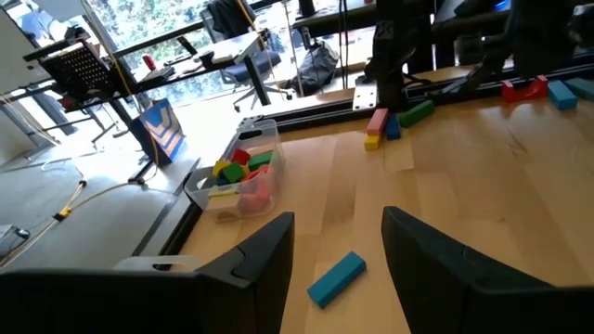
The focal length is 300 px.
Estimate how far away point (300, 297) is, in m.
0.368
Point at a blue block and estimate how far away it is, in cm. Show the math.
Location: (345, 272)
Edge pixels: (314, 300), (360, 257)
Span in the image = √((360 − 314)² + (300 − 257)²) = 63 px
Actual span ≈ 7.5 cm
Distance from the camera = focal length × actual span ÷ span in the image = 300 × 7.5 ÷ 63 = 35.7 cm
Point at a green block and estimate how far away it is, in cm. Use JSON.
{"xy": [421, 111], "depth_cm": 57.5}
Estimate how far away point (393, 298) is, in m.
0.332
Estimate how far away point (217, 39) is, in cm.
301.6
